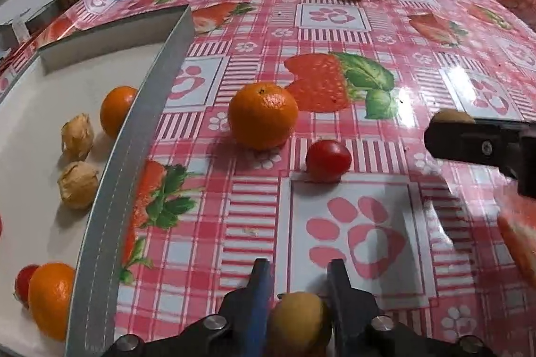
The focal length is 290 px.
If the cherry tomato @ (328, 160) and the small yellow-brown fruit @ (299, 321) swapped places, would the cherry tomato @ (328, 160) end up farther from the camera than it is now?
No.
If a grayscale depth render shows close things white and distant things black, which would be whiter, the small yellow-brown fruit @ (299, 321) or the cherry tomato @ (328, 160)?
The small yellow-brown fruit.
